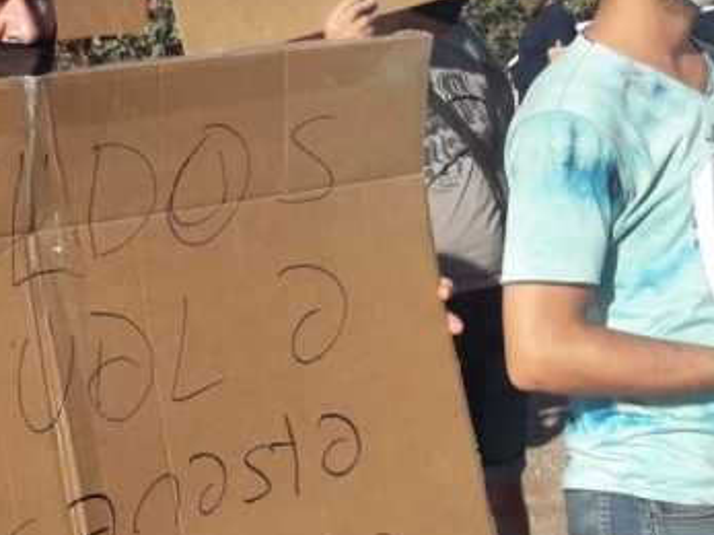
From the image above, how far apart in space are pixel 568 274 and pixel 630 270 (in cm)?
17

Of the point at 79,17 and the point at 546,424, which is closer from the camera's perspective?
the point at 79,17

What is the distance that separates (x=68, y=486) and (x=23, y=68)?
80cm

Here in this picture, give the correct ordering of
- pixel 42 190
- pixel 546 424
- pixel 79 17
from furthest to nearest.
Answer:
pixel 546 424 > pixel 79 17 > pixel 42 190

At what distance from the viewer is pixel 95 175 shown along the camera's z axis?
2.29 m

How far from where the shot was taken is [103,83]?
226 centimetres

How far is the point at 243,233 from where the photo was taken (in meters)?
2.42

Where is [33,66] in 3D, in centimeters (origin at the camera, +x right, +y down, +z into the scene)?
(-51, -32, 280)

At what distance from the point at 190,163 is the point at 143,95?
0.12 meters

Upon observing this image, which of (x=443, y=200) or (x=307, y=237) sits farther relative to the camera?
(x=443, y=200)

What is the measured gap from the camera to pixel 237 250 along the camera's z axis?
2.41m

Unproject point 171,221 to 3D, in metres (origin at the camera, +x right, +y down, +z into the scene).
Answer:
(-0.25, -0.06, 2.35)

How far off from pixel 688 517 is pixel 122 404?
84cm

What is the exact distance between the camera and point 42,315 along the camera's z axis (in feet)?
7.41

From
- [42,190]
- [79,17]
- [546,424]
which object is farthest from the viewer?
[546,424]

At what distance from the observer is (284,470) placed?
2444 millimetres

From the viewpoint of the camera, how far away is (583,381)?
2.46 meters

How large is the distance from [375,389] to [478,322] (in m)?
1.71

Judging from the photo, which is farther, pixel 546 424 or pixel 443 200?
pixel 546 424

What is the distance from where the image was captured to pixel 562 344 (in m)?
2.45

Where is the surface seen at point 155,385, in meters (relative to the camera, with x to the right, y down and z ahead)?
(-0.27, 0.16, 2.33)

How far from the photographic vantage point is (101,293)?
90.4 inches

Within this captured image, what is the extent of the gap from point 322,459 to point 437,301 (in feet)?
0.98
